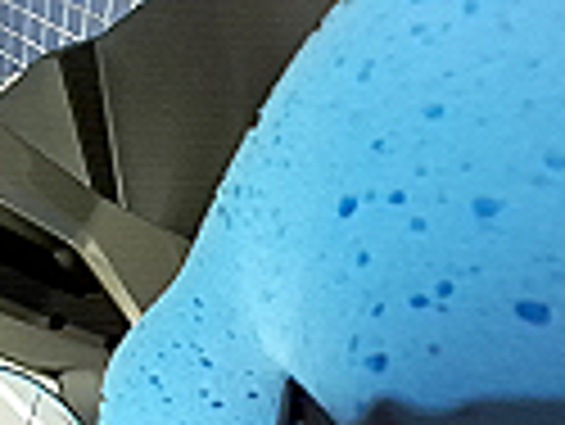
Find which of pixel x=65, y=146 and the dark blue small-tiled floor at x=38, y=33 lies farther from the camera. the dark blue small-tiled floor at x=38, y=33
